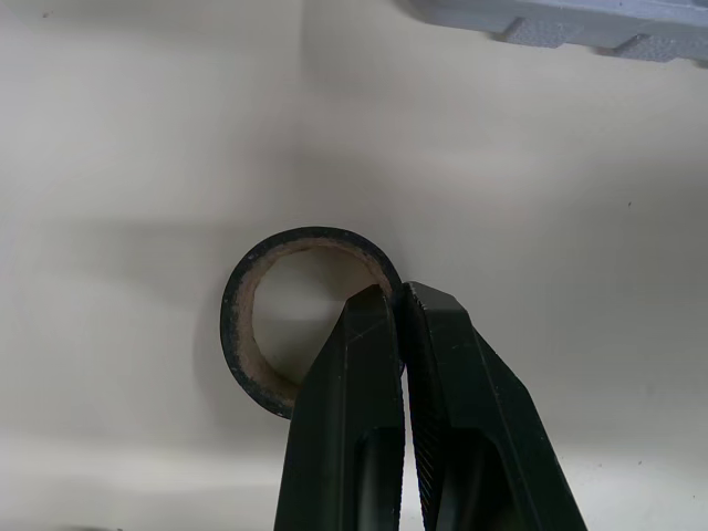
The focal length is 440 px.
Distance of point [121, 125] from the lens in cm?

9.7

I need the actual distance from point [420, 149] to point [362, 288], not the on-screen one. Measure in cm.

3.4

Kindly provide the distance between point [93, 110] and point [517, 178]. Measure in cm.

9.8

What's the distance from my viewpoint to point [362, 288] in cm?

9.9

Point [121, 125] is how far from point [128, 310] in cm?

4.2

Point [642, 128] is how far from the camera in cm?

10.0

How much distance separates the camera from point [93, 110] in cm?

9.7

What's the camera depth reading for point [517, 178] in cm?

10.0

